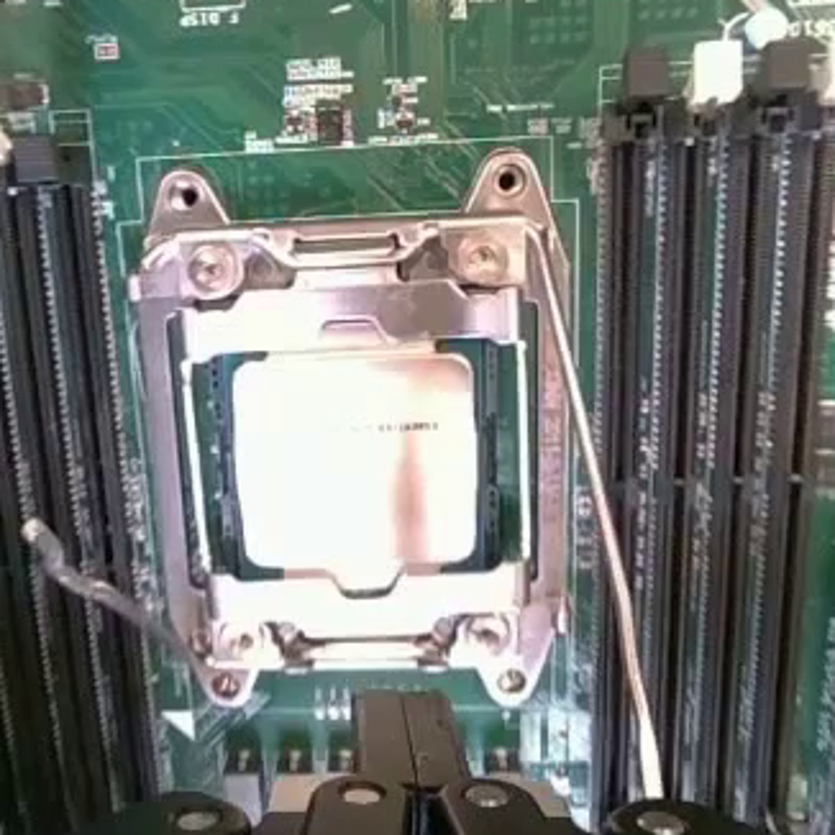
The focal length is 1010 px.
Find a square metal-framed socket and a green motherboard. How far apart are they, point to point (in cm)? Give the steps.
Square metal-framed socket: pixel (357, 421), depth ~ 18.0 cm
Green motherboard: pixel (311, 11), depth ~ 16.7 cm
Offset in the image plane ~ 6.8 cm
Depth offset = 18.0 - 16.7 = 1.3 cm
Straight-line distance = sqrt(offset in the image plane**2 + depth offset**2) = sqrt(6.8**2 + 1.3**2) = 6.9 cm
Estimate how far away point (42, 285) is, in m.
0.18
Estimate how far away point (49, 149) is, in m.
0.16
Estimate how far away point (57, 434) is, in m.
0.19
